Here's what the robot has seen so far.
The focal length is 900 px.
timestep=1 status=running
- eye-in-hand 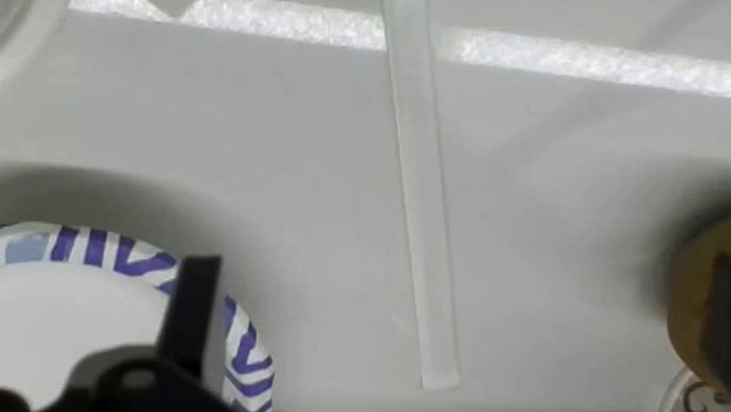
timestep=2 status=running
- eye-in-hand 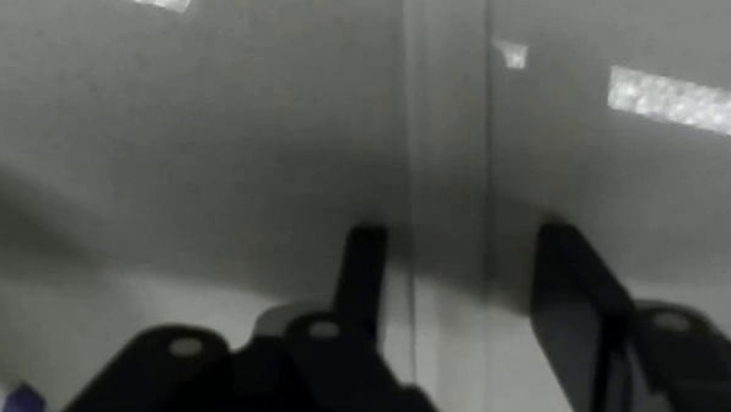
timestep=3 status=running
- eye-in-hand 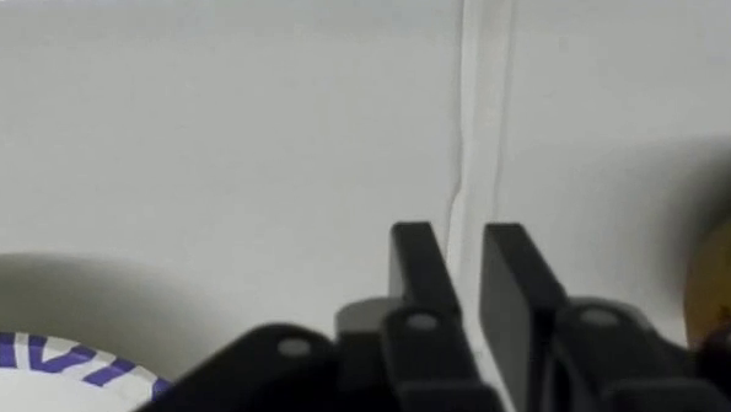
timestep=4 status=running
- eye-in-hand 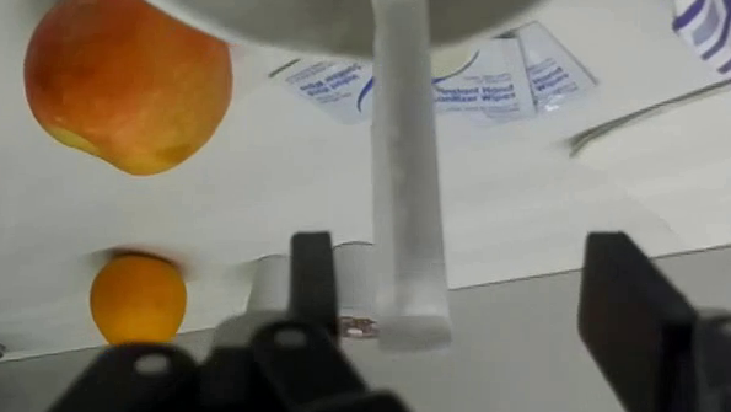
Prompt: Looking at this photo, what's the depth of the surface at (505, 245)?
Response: about 52.5 cm

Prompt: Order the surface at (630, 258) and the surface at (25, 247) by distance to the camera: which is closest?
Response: the surface at (630, 258)

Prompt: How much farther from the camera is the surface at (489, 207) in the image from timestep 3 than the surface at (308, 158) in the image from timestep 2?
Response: 11.8 cm

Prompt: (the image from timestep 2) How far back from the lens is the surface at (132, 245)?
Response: about 16.4 cm

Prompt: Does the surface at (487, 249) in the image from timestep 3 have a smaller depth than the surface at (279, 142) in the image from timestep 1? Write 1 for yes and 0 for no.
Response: 1

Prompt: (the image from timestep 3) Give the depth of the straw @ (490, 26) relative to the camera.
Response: about 24.8 cm

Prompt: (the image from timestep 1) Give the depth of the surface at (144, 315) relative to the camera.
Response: about 31.3 cm

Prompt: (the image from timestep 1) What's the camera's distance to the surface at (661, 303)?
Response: about 35.3 cm

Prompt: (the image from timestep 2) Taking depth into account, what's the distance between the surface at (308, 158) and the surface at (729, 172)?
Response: about 7.8 cm

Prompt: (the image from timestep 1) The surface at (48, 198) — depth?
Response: about 29.2 cm

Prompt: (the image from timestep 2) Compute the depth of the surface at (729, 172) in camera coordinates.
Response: about 17.1 cm

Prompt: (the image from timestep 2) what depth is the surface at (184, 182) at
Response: about 16.0 cm

